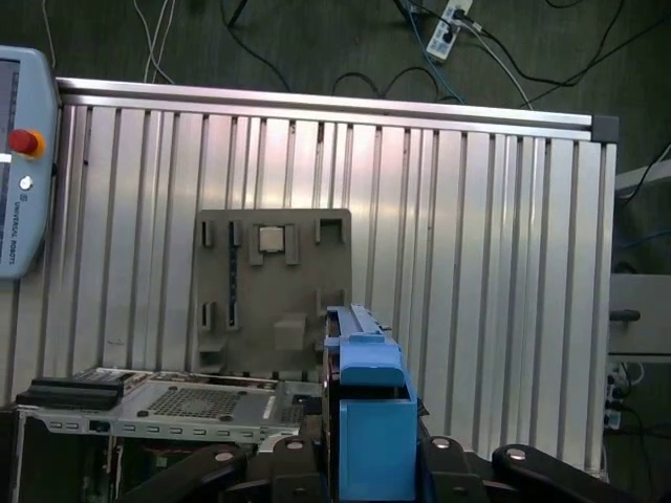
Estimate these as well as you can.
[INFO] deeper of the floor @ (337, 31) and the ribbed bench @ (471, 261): the floor
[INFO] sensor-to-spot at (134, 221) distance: 22.3 inches
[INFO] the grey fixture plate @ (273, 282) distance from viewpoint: 22.0 inches
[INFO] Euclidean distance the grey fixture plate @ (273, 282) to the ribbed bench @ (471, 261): 10.8 inches
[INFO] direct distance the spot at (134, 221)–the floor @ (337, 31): 45.8 inches
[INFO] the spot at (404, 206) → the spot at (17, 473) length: 20.4 inches
